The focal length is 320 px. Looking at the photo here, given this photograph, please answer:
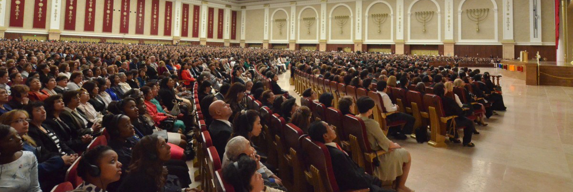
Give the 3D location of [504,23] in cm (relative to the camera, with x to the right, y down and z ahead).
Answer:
(1528, -508, 2212)

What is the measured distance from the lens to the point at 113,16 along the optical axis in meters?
26.9

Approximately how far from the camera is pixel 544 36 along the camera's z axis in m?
21.1

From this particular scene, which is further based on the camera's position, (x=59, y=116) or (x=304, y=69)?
(x=304, y=69)

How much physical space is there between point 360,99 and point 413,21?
986 inches

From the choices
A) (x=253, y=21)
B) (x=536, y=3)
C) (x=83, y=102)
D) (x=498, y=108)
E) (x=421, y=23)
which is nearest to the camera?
(x=83, y=102)

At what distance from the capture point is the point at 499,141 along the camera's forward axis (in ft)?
13.9

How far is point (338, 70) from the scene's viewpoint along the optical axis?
7.88m

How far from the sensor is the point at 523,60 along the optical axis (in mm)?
16375

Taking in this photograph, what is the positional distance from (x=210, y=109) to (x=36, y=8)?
28.1 metres

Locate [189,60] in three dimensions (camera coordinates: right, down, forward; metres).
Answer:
(-2.62, -0.95, 8.50)

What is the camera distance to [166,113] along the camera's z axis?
423cm

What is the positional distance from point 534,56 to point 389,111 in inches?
909

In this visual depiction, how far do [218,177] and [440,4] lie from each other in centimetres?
2699

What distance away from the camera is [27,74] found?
5488 millimetres

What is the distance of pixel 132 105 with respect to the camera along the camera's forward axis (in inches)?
114

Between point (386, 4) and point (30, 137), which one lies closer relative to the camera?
point (30, 137)

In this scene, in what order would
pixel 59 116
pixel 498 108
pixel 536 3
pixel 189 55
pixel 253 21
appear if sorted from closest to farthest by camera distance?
pixel 59 116 → pixel 498 108 → pixel 189 55 → pixel 536 3 → pixel 253 21

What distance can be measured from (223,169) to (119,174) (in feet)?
1.85

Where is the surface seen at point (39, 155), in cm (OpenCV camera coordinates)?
(-162, 39, 207)

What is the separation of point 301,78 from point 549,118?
5.28m

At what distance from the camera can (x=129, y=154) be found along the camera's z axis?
7.73 feet

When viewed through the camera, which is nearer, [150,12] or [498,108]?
[498,108]
